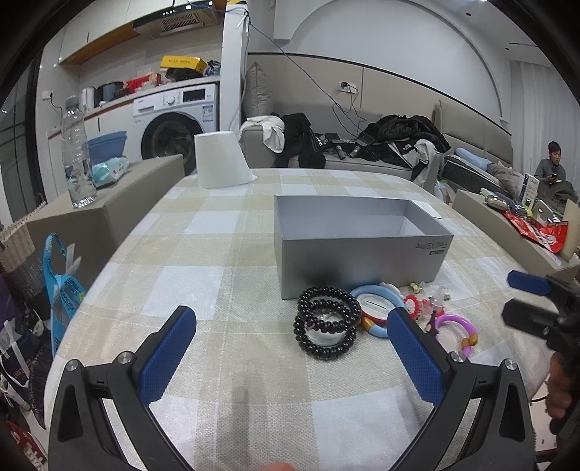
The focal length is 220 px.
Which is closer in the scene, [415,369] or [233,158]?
[415,369]

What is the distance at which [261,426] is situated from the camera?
0.105 meters

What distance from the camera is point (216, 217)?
337mm

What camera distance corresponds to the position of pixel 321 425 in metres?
0.107

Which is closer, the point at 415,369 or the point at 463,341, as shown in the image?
the point at 415,369

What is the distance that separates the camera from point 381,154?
1.331 m

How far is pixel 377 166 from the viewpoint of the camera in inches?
49.46

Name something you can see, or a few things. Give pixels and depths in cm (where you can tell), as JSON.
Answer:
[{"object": "open grey box", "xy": [358, 249], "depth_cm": 18.1}, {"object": "white paper roll", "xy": [221, 159], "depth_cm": 43.2}, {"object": "blue ring", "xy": [377, 304]}, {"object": "water bottle", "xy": [78, 152]}, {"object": "purple bangle", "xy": [454, 332]}, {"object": "person", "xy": [552, 170]}]

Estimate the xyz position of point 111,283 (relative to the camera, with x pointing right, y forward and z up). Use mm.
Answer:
(-206, 195, -41)

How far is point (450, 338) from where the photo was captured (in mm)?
157

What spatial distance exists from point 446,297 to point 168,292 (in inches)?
11.58

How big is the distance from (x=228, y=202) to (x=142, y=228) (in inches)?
6.36

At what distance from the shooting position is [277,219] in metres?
0.206

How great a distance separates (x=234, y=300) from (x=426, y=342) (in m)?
0.165

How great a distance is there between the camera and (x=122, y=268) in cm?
21.9

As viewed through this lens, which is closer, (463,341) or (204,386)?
(204,386)

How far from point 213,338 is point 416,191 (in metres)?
0.599

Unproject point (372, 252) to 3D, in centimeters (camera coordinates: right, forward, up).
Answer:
(7.2, 18.5, -0.4)
